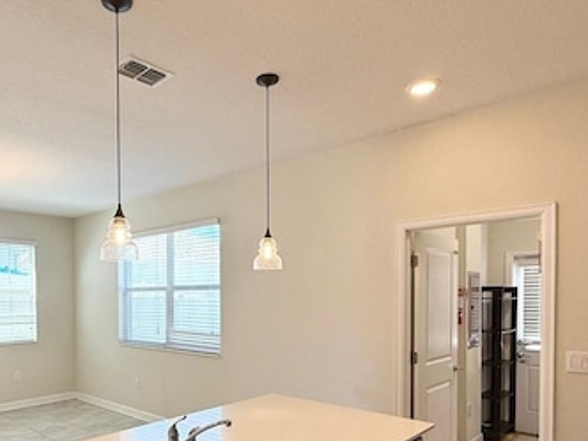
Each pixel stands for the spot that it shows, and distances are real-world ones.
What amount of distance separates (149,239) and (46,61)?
135 inches

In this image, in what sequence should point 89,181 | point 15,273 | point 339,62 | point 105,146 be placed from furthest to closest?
point 15,273 > point 89,181 > point 105,146 > point 339,62

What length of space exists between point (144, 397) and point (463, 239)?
3.92m

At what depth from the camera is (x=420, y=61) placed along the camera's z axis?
2751 mm

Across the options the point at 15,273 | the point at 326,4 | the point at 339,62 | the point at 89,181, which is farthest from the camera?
the point at 15,273

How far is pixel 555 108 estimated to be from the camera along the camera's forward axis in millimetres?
3198

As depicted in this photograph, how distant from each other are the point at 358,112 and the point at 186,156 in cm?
151

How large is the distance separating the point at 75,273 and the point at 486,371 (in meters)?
5.51

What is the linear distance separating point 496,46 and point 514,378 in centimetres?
390

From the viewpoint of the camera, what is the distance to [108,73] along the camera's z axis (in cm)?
253

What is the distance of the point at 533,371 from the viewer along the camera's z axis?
202 inches

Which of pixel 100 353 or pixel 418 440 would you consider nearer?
pixel 418 440

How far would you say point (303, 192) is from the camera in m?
4.19

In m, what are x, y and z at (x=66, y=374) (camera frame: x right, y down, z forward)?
(-3.41, 2.30, 6.03)

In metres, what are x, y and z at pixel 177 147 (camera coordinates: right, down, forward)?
(-0.99, -0.57, 3.80)

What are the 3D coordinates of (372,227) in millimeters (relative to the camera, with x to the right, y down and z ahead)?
(563, 96, 3772)

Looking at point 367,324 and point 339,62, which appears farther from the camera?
point 367,324

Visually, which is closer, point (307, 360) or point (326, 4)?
point (326, 4)

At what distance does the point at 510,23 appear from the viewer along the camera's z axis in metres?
2.49

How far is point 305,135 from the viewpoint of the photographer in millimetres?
3752

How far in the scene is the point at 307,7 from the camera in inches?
85.5

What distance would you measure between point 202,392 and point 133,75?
3.40 meters

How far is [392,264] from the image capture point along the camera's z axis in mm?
3634
